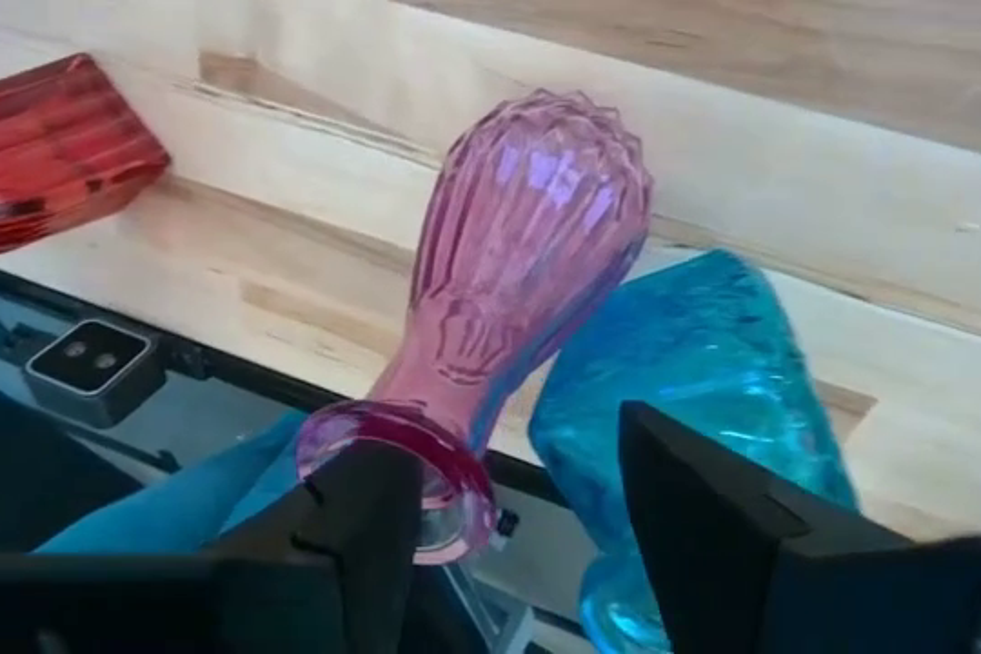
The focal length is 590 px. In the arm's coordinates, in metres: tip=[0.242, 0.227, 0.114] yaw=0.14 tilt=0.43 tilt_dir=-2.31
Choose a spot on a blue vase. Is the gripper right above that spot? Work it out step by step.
Blue vase: at (683, 346)
Spot straight below the gripper: (616, 184)
Error right in the image ≈ 0.028 m
Error up in the image ≈ -0.012 m
Image right, in the arm's axes = (cos(yaw), sin(yaw)) = (cos(0.14), sin(0.14)) = (0.990, 0.140)
Image up, in the arm's axes = (-sin(yaw), cos(yaw)) = (-0.140, 0.990)
Move = error right × image right + error up × image up = 0.028 × (0.990, 0.140) + (-0.012) × (-0.140, 0.990) = (0.029, -0.008) m
New position = tip + move = (0.242, 0.227) + (0.029, -0.008) = (0.271, 0.219) m
Length of the move = √(0.029² + (-0.008)²) = 0.030 m
Lined up (within 0.02 m)? 0.030 ≥ 0.02, so no
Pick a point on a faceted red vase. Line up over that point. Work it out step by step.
Faceted red vase: at (26, 157)
Spot straight below the gripper: (616, 184)
Error right in the image ≈ -0.202 m
Error up in the image ≈ 0.005 m
Image right, in the arm's axes = (cos(yaw), sin(yaw)) = (cos(0.14), sin(0.14)) = (0.990, 0.140)
Image up, in the arm's axes = (-sin(yaw), cos(yaw)) = (-0.140, 0.990)
Move = error right × image right + error up × image up = -0.202 × (0.990, 0.140) + 0.005 × (-0.140, 0.990) = (-0.201, -0.023) m
New position = tip + move = (0.242, 0.227) + (-0.201, -0.023) = (0.041, 0.204) m
Length of the move = √((-0.201)² + (-0.023)²) = 0.202 m
Lined up before the move (within 0.02 m)? 0.202 ≥ 0.02, so no
